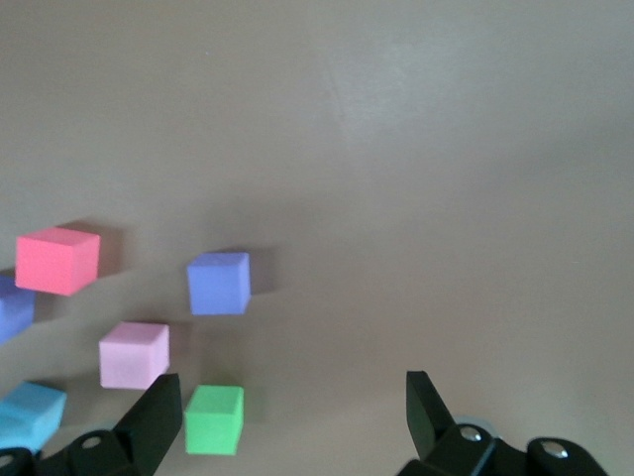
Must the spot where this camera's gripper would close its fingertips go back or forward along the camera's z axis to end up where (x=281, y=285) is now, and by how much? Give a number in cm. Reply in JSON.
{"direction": "forward", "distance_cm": 34.2}

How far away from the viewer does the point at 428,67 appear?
451 mm

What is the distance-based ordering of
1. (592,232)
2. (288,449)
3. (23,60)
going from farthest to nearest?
(288,449) → (592,232) → (23,60)

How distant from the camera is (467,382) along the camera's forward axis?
21.36 inches

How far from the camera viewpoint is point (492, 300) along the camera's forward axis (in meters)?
0.52

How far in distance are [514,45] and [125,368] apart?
1.980 ft

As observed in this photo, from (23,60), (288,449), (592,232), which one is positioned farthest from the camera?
(288,449)

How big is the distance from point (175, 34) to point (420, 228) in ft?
1.22

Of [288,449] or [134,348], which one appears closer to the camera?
[134,348]

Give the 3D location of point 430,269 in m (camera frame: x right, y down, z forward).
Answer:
(0.146, 0.039, 0.505)

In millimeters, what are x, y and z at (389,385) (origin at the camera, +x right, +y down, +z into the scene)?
(100, 206, 541)

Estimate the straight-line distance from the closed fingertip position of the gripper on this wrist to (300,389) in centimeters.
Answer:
40.6

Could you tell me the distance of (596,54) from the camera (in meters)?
0.45

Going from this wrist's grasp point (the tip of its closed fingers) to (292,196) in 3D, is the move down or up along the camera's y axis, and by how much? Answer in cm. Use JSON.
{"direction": "up", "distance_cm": 11.3}

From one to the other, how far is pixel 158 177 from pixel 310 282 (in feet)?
0.76

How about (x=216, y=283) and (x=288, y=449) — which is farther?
(x=288, y=449)

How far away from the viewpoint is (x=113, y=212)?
480 millimetres

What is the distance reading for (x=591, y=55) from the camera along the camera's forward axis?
452 mm

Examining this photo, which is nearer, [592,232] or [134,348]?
[134,348]

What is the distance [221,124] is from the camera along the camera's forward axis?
459mm

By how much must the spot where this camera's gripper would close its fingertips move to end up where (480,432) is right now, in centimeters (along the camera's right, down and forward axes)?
(5.4, -0.8, -6.1)

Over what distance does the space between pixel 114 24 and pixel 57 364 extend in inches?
17.43

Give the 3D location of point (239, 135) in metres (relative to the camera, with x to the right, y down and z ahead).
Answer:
(-0.097, -0.126, 0.463)

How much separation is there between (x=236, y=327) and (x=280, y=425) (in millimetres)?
164

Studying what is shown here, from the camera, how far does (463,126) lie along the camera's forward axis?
0.47 m

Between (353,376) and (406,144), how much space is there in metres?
0.32

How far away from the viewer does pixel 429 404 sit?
0.12 metres
